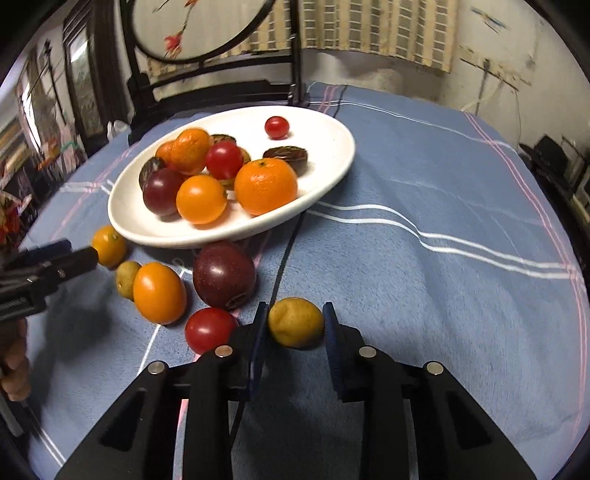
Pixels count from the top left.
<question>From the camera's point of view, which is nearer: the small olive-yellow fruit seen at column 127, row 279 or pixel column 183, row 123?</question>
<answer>That would be the small olive-yellow fruit seen at column 127, row 279.</answer>
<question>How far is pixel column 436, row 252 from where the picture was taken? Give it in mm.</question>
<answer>The depth is 151 millimeters.</answer>
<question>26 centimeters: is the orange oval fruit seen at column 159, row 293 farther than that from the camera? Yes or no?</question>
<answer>no</answer>
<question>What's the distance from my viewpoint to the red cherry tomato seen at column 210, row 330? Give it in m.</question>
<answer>0.104 meters.</answer>
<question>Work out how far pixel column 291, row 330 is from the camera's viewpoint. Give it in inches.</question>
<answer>Close to 4.2 inches.</answer>
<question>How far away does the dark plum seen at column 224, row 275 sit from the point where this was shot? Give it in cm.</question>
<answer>The dark plum seen at column 224, row 275 sits about 11.4 centimeters away.</answer>
